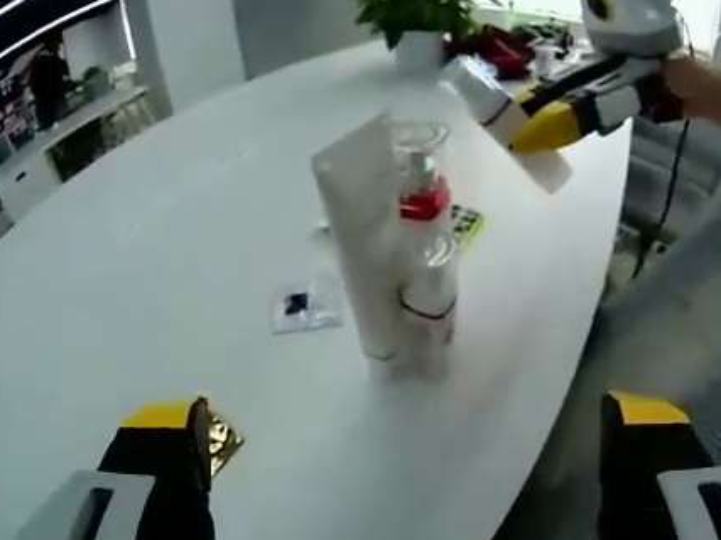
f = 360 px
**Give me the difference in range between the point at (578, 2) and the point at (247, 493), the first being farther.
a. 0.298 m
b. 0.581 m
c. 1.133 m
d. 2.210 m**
c.

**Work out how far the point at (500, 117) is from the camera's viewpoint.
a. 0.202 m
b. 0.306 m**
a.

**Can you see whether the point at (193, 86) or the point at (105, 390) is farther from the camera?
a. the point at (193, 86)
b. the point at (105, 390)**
a.

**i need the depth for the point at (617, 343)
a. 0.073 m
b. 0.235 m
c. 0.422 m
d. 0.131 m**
b.

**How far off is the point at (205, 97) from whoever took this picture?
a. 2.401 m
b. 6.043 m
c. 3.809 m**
a.

